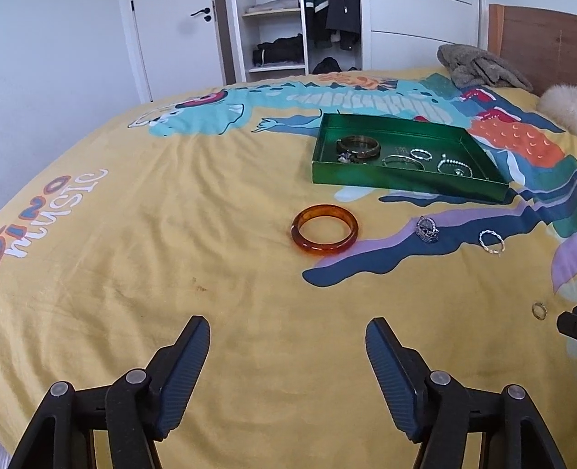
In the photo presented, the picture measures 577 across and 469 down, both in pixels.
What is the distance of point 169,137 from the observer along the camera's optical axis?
0.582m

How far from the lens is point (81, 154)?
656 mm

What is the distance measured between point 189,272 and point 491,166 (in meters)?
0.471

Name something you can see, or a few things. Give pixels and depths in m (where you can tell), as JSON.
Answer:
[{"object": "grey blanket", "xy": [481, 64], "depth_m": 0.637}, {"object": "small clear ring", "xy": [538, 310]}, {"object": "wooden headboard", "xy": [557, 43]}, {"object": "twisted silver bracelet", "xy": [491, 242]}, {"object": "green tray", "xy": [401, 185], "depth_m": 0.361}, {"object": "amber bangle", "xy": [326, 230]}]

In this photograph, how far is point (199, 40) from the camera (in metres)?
1.645

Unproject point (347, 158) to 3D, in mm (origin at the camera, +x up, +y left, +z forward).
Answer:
(118, -91, 422)

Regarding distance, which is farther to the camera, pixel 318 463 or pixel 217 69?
pixel 217 69

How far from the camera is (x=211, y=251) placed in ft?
1.002

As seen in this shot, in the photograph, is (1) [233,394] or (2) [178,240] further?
(2) [178,240]

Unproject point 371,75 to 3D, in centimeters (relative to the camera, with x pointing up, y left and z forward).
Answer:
(67.4, -34.9, 102.6)

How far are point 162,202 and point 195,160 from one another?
0.404 feet

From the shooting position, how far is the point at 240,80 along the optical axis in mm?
1570

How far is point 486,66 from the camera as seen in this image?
0.625m

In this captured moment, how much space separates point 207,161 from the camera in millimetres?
467

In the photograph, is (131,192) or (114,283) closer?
(114,283)

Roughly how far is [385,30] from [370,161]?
1.343 m

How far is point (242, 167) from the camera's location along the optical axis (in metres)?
0.439
